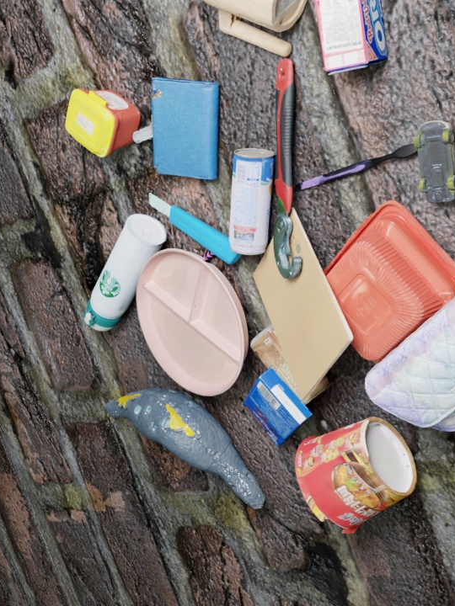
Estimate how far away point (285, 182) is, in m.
0.97
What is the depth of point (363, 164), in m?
0.94
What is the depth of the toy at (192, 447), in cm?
126.2
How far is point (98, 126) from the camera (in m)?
1.10
